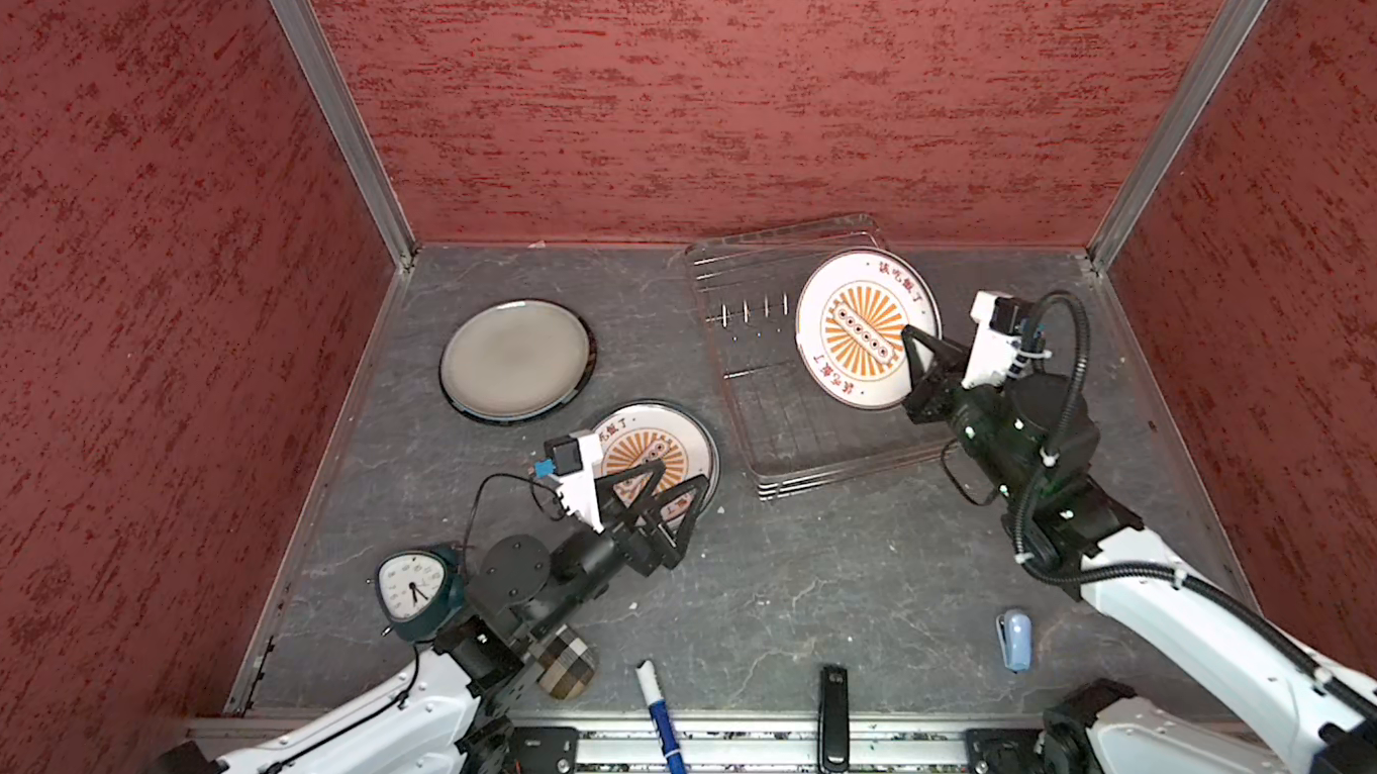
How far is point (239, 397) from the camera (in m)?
0.857
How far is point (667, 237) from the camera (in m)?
1.279
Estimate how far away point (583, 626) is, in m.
0.848
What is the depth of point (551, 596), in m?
0.617
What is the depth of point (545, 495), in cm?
67.9
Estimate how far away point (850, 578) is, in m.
0.887
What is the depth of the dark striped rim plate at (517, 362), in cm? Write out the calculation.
Edges: (438, 362), (596, 362)
True size ~ 22.3 cm
Size in the image = 596 - 438 = 158 px
Focal length ~ 730 px
Distance = focal length * true size / size in the image = 730 * 22.3 / 158 = 103.0 cm
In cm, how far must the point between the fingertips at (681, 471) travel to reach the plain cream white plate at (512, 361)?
41.2
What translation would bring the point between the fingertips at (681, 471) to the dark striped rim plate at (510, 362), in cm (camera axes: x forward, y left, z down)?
30.3, 26.3, -9.4
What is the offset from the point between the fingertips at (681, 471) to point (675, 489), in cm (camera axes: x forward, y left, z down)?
-6.5, 0.2, 0.3
